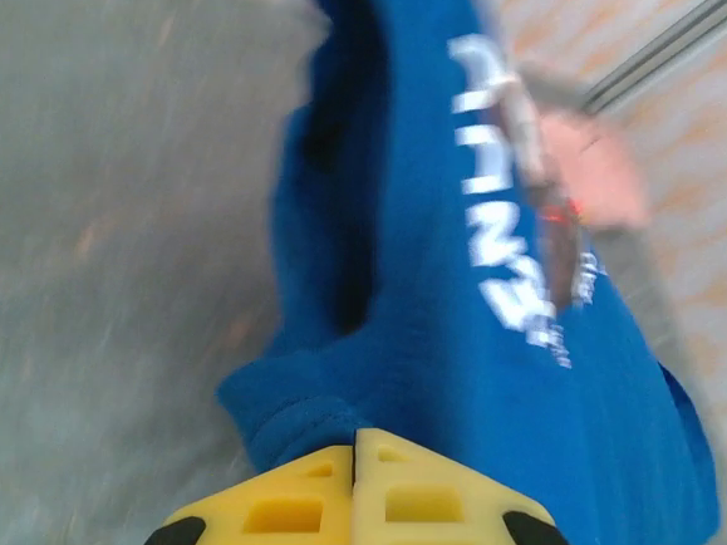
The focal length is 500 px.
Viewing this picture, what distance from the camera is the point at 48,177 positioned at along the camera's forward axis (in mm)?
308

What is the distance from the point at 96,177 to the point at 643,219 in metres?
0.59

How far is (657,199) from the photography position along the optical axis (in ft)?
2.39

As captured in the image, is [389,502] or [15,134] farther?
[15,134]

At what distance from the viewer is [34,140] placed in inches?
12.28

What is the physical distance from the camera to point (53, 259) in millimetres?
292

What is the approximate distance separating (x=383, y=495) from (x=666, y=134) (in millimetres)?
814

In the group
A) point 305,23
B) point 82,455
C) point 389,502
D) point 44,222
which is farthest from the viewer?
point 305,23

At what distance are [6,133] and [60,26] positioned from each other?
10.1cm

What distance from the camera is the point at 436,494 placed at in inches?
2.79

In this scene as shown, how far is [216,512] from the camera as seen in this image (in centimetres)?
6.4

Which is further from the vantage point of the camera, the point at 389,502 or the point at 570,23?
the point at 570,23

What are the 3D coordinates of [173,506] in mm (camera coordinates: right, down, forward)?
(-109, 134, 277)

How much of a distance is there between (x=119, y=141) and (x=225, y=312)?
0.14m

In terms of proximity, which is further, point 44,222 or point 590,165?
point 590,165

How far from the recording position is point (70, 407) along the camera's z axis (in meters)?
0.27

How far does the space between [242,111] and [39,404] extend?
26.1 cm

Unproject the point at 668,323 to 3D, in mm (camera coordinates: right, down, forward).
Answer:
(369, 62, 604)

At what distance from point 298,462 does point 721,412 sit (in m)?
0.76

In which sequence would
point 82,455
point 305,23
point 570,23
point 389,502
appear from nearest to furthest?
point 389,502 → point 82,455 → point 305,23 → point 570,23

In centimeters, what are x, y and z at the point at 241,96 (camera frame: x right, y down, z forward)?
(-10.2, -14.7, 40.8)

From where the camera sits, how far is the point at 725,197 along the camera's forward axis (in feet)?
2.15

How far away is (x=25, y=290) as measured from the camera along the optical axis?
279 mm
